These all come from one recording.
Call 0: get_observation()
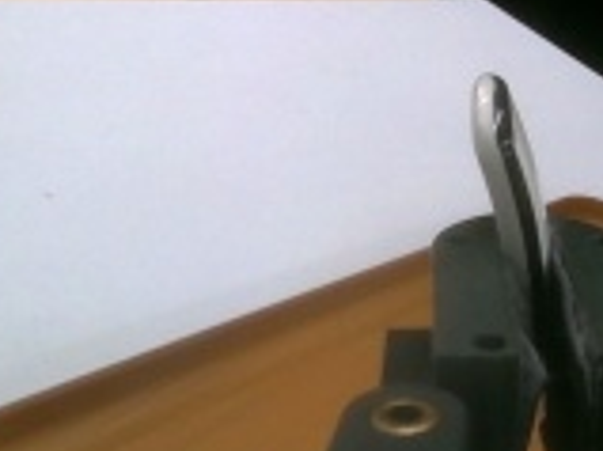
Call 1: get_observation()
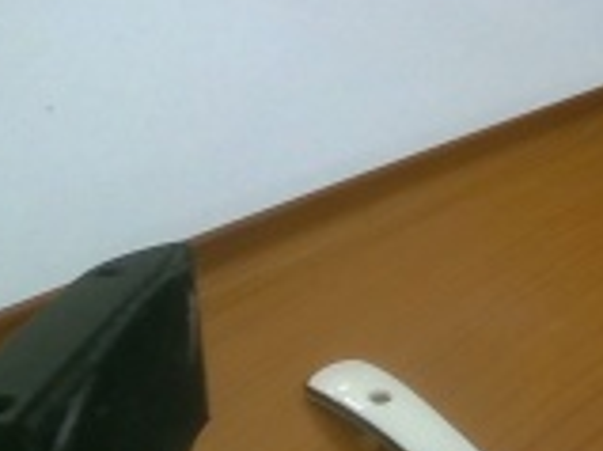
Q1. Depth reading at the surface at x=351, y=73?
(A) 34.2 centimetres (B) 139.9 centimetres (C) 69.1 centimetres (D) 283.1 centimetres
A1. A

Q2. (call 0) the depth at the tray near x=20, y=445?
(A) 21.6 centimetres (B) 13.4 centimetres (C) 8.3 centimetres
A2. A

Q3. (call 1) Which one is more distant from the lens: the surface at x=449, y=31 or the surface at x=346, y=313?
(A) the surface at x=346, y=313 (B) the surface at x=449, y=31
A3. B

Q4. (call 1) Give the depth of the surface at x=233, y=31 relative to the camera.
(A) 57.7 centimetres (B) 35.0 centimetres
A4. B

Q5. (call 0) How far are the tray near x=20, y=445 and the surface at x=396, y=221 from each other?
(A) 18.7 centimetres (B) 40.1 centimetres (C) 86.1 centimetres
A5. A

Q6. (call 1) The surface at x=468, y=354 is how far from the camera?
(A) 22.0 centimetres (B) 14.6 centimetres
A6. A

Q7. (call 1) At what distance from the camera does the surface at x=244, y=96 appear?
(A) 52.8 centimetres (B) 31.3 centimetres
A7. B

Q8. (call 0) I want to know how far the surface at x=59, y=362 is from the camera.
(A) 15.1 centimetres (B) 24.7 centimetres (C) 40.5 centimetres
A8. B

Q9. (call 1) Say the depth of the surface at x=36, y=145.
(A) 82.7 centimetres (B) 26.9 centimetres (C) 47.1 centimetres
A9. B

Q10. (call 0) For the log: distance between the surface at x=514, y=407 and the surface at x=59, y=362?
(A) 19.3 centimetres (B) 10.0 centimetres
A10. A

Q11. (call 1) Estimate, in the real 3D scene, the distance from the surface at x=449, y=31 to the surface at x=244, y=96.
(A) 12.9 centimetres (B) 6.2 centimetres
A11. A

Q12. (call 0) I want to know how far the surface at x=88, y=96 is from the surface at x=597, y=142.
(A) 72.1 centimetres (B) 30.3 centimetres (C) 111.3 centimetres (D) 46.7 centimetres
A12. B

